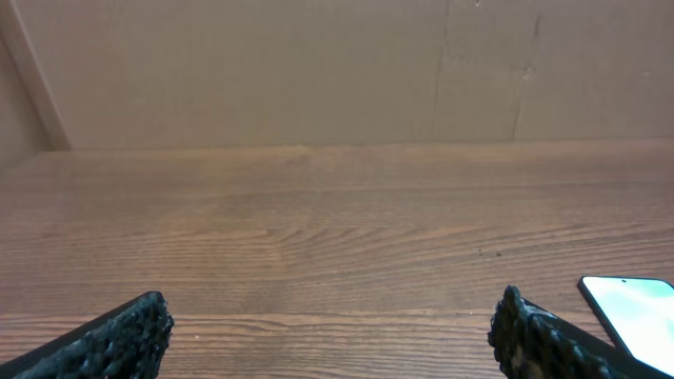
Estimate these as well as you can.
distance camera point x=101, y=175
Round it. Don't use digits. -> fifty-five centimetres
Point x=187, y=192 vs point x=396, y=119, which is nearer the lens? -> point x=187, y=192
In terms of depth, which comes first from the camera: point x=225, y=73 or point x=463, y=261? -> point x=463, y=261
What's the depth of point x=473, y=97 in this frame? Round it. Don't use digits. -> fifty-seven centimetres
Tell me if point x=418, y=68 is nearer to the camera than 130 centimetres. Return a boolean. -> true
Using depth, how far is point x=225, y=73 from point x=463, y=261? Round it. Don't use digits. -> forty-five centimetres
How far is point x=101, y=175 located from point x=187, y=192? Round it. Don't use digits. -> eighteen centimetres
